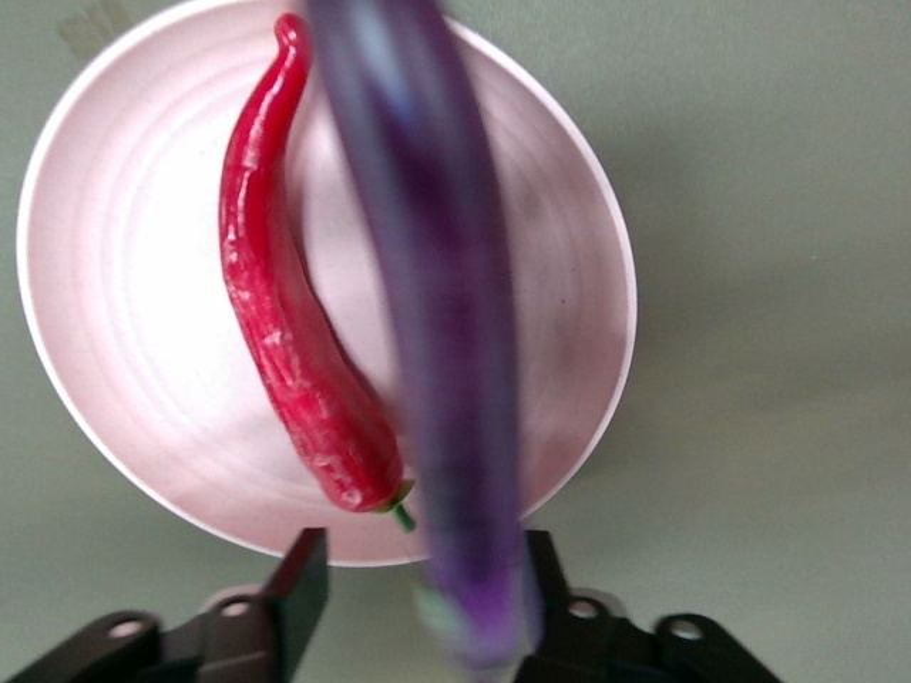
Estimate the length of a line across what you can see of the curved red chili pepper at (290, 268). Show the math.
True size ≈ 13.4 cm
Opposite edges: (250, 93), (346, 509)
Size in the image = √((346 − 250)² + (509 − 93)²) = 427 px
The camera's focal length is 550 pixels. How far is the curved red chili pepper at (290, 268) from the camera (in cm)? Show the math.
Depth = focal length × true size / size in the image = 550 × 13.4 / 427 = 17.3 cm
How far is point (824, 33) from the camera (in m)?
0.164
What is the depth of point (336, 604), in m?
0.255
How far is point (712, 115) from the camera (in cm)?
17.3
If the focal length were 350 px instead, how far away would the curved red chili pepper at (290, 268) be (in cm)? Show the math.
Depth = focal length × true size / size in the image = 350 × 13.4 / 427 = 11.0 cm
